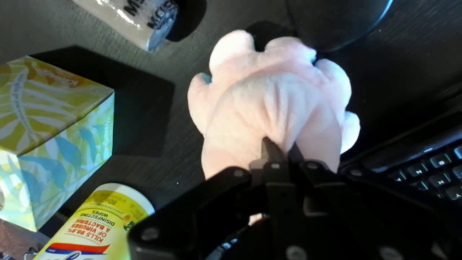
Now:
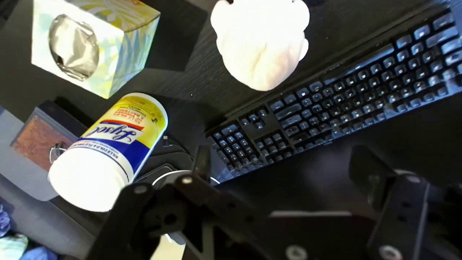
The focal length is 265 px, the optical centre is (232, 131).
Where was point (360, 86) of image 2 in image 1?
[434, 178]
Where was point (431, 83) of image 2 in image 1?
out of view
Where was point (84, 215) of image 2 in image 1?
out of view
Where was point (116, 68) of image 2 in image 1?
[29, 197]
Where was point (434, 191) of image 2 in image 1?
on the gripper
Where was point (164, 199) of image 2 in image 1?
on the gripper
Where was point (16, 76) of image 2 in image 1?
out of view
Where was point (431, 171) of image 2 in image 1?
out of view
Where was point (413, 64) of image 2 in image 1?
out of view
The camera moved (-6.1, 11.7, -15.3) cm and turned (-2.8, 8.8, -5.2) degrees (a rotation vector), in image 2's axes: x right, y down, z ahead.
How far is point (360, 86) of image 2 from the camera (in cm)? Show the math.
Match in image 1: (434, 178)
Lens distortion: small
With the camera's turn undone = (434, 178) rotated by (2.8, -8.8, 5.2) degrees = (371, 175)
Disparity in y = 175 - 86 = 89 px
Pixels from centre = 175 - 131 = 44 px
Depth = (focal length · move down - pixels from centre · move ahead) / disparity = (265 · 11.7 - 44 · (-15.3)) / 89 = (3100.5 - (-673.2)) / 89 = 3773.7 / 89 = 42.4 cm
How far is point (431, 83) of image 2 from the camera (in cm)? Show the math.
Match in image 1: out of view, so can't triangulate
Estimated depth ≈ 40.4 cm
